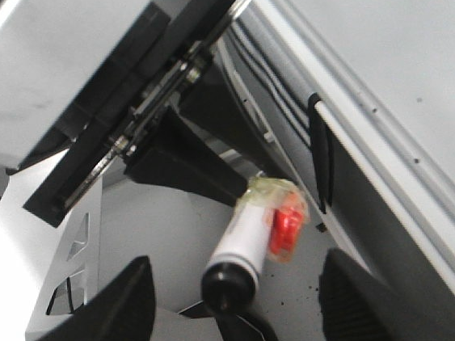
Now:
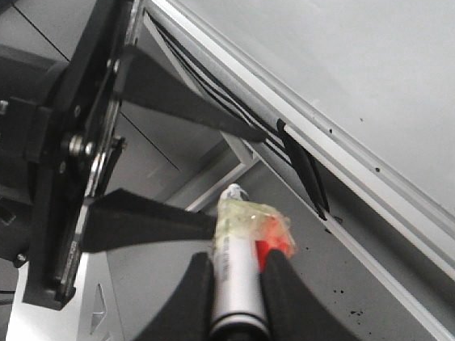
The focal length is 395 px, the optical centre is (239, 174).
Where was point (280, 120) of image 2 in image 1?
[314, 95]
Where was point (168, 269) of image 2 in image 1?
[152, 225]
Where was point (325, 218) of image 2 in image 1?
[325, 211]
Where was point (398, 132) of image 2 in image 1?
out of view
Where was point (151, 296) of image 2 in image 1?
[128, 247]
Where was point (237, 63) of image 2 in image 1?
[286, 23]
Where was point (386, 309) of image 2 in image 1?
hidden
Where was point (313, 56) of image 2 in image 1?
[388, 15]
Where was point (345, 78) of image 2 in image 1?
[419, 46]
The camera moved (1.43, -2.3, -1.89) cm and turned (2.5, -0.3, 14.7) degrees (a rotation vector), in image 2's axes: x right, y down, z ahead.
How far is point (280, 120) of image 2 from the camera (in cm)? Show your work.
Match in image 1: (314, 95)
Lens distortion: small
Corrected for the turn = (314, 95) rotated by (-2.5, 0.3, -14.7) degrees = (295, 96)
Parallax in y = 96 − 120 = -24 px
Pixels from centre = 96 − 174 = -78 px
Depth = (focal length × move down − pixels from centre × move ahead) / parallax = (395 × (-2.3) − (-78) × (-1.89)) / (-24) = (-908.5 − 147.42) / (-24) = -1055.92 / (-24) = 44.0 cm
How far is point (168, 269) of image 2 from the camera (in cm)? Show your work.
Match in image 1: (152, 225)
Lens distortion: small
Corrected for the turn = (152, 225) rotated by (-2.5, 0.3, -14.7) degrees = (172, 263)
Parallax in y = 263 − 269 = -6 px, too small to triangulate
Depth ≈ 133.2 cm
